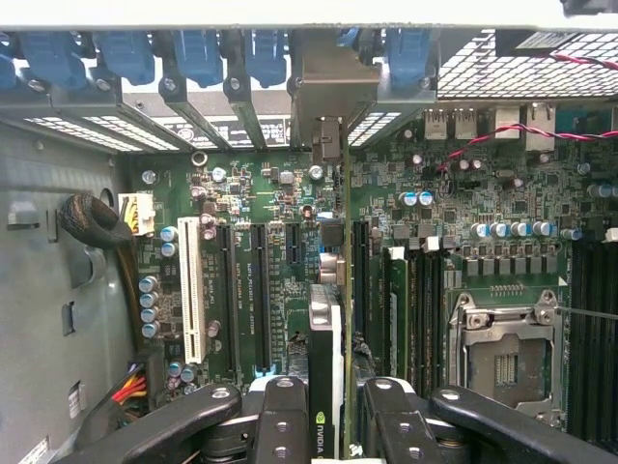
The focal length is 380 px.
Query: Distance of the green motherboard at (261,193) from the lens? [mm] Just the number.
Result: 231
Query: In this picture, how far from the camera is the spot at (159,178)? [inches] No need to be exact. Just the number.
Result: 9
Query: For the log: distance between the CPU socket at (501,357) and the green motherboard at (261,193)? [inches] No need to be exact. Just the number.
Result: 7
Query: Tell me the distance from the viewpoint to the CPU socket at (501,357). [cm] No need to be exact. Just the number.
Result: 24
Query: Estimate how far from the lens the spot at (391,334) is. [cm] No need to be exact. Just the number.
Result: 23
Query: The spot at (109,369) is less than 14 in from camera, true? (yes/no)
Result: yes
